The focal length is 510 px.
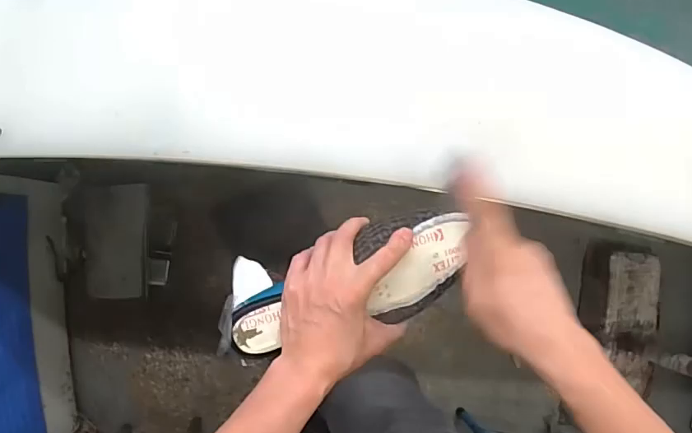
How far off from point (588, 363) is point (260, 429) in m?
0.258

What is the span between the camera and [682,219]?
54.2cm

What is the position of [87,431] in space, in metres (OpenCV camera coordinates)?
(-0.715, 0.535, 1.148)

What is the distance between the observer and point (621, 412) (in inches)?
12.40

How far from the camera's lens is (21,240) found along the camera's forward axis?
3.136 feet

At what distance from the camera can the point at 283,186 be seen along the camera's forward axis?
126.0 centimetres

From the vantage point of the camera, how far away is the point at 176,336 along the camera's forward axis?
4.020 feet

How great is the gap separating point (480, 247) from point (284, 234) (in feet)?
2.998

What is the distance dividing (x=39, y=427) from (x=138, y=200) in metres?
0.564

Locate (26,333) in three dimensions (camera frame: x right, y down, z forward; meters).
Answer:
(-0.714, 0.217, 0.940)

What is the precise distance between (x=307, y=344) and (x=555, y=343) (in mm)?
204

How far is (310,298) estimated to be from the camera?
428mm

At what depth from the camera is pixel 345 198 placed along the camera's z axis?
4.262 ft

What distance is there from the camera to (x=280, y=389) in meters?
0.390

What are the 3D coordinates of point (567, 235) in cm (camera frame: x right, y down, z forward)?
(64.1, 3.7, 137.8)

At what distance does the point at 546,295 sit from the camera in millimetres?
363
